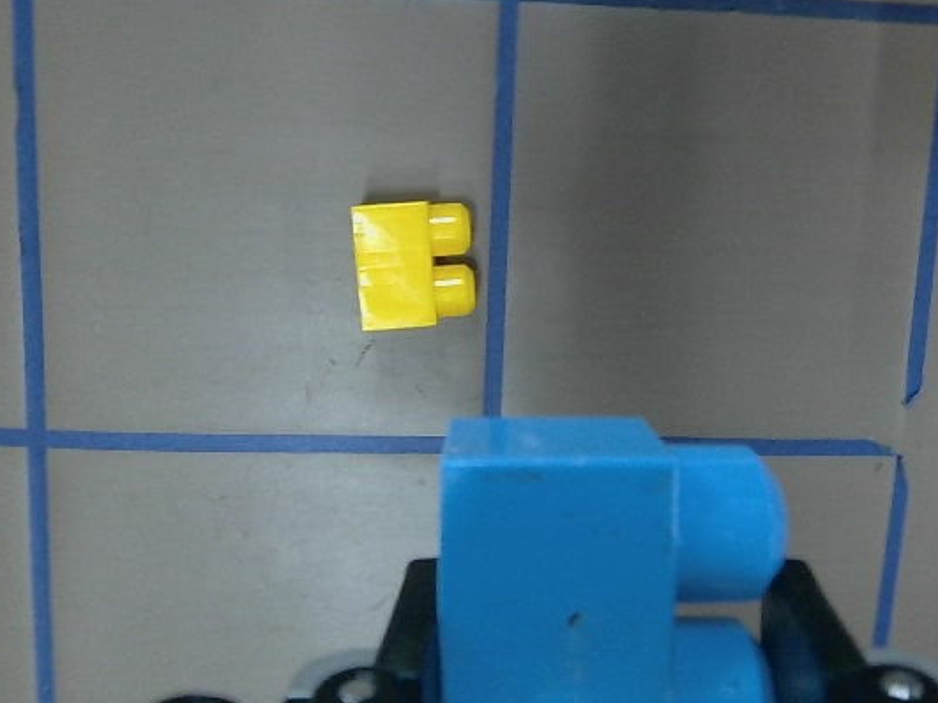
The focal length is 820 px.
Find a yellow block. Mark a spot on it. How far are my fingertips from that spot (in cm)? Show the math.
Where the fingertips would meet: at (613, 594), depth ~ 16.0 cm
Yellow block: at (407, 290), depth ~ 41.9 cm
Ahead = object depth - fingertip depth = 41.9 - 16.0 = 25.9 cm
Right of the fingertips ~ -8.7 cm
Down from the fingertips ~ -6.2 cm
Distance = sqrt(ahead**2 + right**2 + down**2) = sqrt(25.9**2 + (-8.7)**2 + (-6.2)**2) = 28.0 cm
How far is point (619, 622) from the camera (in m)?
0.128
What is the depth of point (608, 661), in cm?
12.8
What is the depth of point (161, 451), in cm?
44.3
